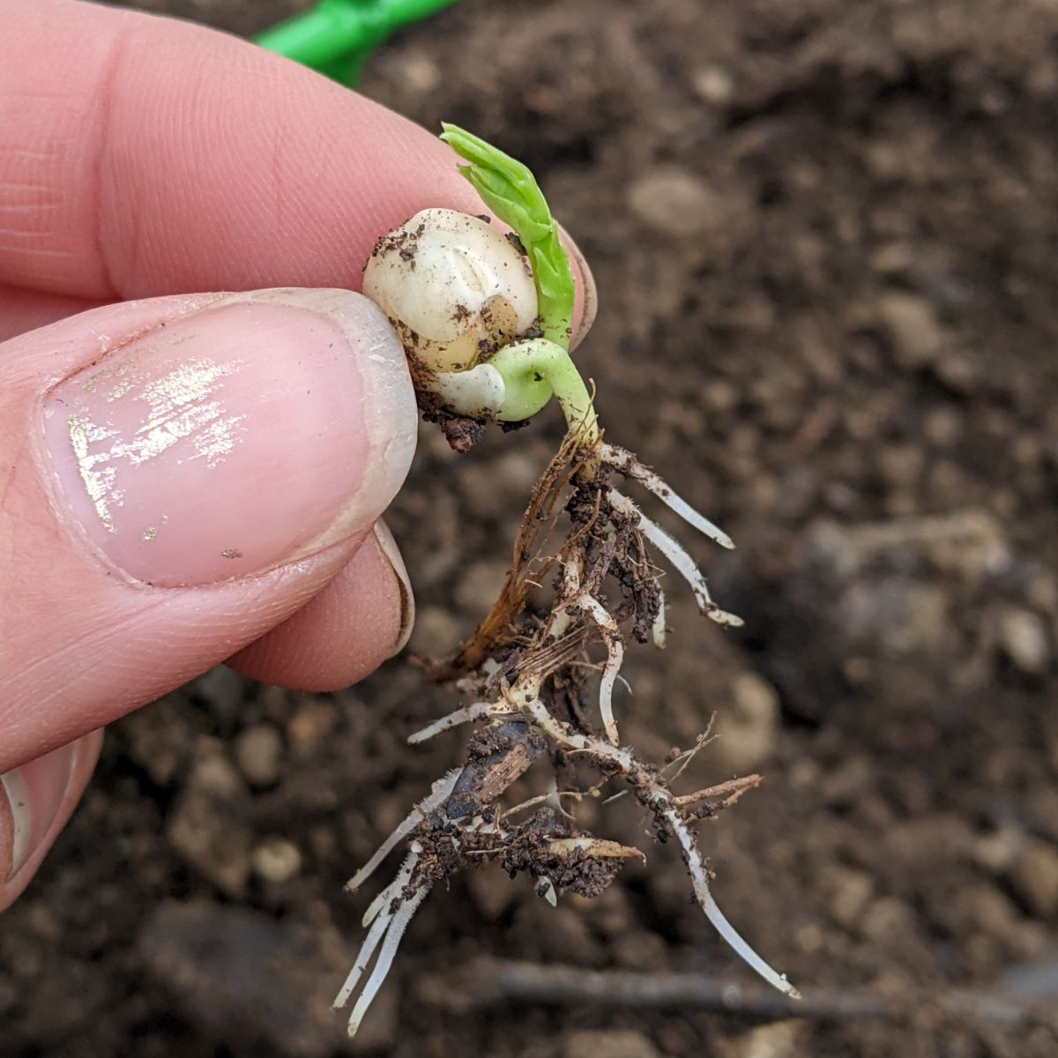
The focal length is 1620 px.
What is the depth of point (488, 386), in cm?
6.8
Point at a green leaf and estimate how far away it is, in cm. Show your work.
Position in the image: (524, 220)
Edge pixels: (456, 125), (568, 347)
Size in the image = √((568 − 456)² + (347 − 125)²) = 249 px
True size ≈ 1.0 cm
Depth = focal length × true size / size in the image = 1620 × 1.0 / 249 = 6.5 cm
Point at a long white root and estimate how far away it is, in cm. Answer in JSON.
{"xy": [661, 491], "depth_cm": 7.1}
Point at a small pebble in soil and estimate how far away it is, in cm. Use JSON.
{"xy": [259, 753], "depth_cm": 8.3}
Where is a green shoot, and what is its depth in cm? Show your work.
Position in the image: (549, 279)
Edge pixels: (470, 132), (581, 443)
Size in the image = √((581 − 470)² + (443 − 132)²) = 330 px
True size ≈ 1.4 cm
Depth = focal length × true size / size in the image = 1620 × 1.4 / 330 = 6.9 cm
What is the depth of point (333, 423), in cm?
6.4
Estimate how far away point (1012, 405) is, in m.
0.105
